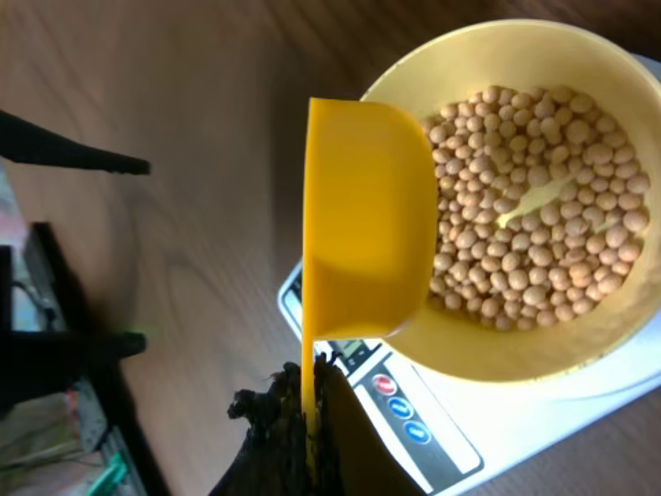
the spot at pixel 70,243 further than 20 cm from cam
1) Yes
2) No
1) Yes
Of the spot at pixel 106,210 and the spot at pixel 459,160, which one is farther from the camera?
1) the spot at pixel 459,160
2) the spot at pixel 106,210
2) the spot at pixel 106,210
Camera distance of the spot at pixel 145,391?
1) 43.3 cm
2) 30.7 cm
1) 43.3 cm
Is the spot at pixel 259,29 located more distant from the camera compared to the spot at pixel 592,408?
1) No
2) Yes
2) Yes
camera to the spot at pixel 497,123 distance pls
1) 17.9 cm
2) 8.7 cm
1) 17.9 cm
